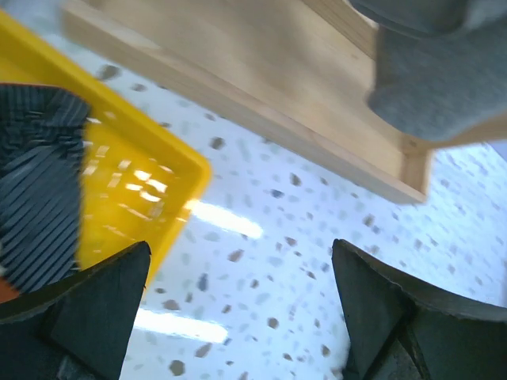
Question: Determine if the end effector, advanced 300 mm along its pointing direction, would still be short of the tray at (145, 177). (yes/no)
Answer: No

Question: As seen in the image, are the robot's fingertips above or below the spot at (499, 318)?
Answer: Above

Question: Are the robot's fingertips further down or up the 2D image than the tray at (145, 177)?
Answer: Down

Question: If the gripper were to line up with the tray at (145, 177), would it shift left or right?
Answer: left

